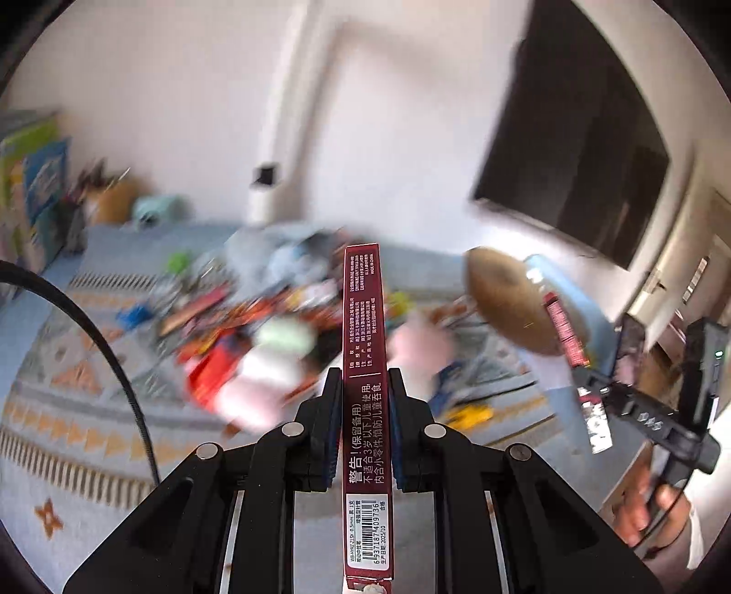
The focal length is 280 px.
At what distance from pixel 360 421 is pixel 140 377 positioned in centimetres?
26.8

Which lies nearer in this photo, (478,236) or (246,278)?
(246,278)

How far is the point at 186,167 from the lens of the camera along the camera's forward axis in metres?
0.350

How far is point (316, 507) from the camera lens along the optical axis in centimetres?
18.8

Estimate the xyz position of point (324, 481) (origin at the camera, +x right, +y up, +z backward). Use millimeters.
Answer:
(-10, -46, -63)

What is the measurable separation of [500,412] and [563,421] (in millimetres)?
129

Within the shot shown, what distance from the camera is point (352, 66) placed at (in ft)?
1.038

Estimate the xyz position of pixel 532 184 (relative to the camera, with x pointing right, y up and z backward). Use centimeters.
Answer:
(31.8, 22.6, -42.3)

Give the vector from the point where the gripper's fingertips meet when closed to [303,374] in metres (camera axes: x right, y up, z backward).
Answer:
(-0.057, -0.032, -0.133)

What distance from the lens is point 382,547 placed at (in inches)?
2.68

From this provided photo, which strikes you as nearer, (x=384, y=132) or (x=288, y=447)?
(x=288, y=447)

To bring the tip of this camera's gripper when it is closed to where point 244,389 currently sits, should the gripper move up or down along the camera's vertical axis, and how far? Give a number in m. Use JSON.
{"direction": "down", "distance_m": 0.037}

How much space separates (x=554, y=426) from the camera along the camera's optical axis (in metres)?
0.307

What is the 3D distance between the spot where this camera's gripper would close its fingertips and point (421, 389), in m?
0.122

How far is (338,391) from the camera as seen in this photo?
99 millimetres

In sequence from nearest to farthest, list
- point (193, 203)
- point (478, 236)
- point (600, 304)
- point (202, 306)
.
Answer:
point (202, 306) → point (193, 203) → point (478, 236) → point (600, 304)

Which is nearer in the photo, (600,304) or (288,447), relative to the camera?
(288,447)

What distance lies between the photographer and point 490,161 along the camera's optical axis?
1.244 feet

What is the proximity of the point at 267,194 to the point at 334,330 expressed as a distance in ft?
0.706

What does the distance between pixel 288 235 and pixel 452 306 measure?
290mm

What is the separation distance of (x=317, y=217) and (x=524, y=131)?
401mm

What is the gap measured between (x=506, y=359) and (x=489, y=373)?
0.059 metres

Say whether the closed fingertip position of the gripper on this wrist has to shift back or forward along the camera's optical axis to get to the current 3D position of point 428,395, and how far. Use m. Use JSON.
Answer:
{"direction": "forward", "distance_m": 0.109}

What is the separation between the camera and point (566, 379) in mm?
390

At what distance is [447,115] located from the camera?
1.303ft

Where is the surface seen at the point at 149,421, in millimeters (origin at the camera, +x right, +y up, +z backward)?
(-203, -111, -193)

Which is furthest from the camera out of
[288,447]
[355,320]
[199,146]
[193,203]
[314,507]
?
[193,203]
